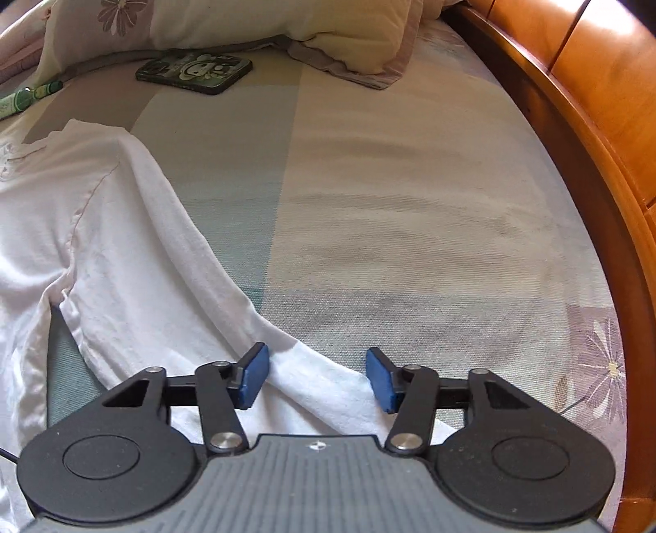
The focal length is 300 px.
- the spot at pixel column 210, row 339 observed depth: 158mm
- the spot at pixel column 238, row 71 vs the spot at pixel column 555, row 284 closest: the spot at pixel column 555, row 284
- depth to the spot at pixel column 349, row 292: 175mm
